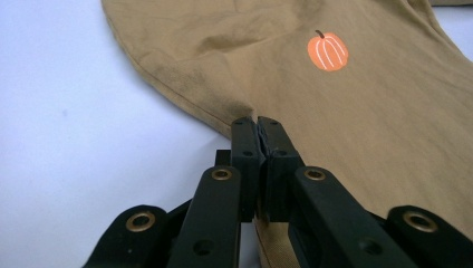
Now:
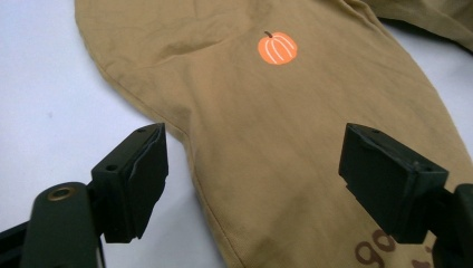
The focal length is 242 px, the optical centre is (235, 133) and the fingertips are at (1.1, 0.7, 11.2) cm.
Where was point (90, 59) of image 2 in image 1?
[120, 50]
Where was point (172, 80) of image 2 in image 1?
[217, 76]
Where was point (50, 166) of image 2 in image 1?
[63, 175]
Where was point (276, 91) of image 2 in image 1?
[324, 100]
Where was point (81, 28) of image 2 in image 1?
[110, 14]
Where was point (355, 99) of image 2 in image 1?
[417, 119]
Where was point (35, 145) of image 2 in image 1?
[47, 148]
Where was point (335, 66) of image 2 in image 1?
[392, 79]
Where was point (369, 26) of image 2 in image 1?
[434, 36]
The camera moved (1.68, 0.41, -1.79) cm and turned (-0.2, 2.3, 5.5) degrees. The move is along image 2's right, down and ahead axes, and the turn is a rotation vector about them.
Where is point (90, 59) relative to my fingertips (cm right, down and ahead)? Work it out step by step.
Match in image 1: (120, 50)
Lens distortion: small
Without the rotation = (120, 50) rotated by (0.2, -2.3, -5.5) degrees = (100, 59)
Parallax in x = 100 − 90 = 10 px
Pixels from centre = 100 − 235 = -135 px
Depth = (focal length × move right − pixels from centre × move ahead) / parallax = (242 × 1.68 − (-135) × (-1.79)) / 10 = (406.56 − 241.65) / 10 = 164.91 / 10 = 16.5 cm
Right of the camera = (x − centre x) × depth / focal length = (90 − 235) × 16.5 / 242 = -9.9 cm
Down from the camera = (y − centre y) × depth / focal length = (59 − 133) × 16.5 / 242 = -5.0 cm
Offset = (right, down, depth) − fingertips = (-9.9, -5.0, 16.5) − (1.1, 0.7, 11.2) = (-11.0, -5.7, 5.3) cm
If I closed now, would that point be between the fingertips? no
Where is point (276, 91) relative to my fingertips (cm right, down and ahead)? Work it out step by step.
Match in image 1: (324, 100)
Lens distortion: small
Without the rotation = (324, 100) rotated by (0.2, -2.3, -5.5) degrees = (310, 92)
Parallax in x = 310 − 276 = 34 px
Pixels from centre = 310 − 235 = 75 px
Depth = (focal length × move right − pixels from centre × move ahead) / parallax = (242 × 1.68 − 75 × (-1.79)) / 34 = (406.56 − (-134.25)) / 34 = 540.81 / 34 = 15.9 cm
Right of the camera = (x − centre x) × depth / focal length = (276 − 235) × 15.9 / 242 = 2.7 cm
Down from the camera = (y − centre y) × depth / focal length = (91 − 133) × 15.9 / 242 = -2.8 cm
Offset = (right, down, depth) − fingertips = (2.7, -2.8, 15.9) − (1.1, 0.7, 11.2) = (1.6, -3.5, 4.7) cm
If I closed now, would that point be between the fingertips? no
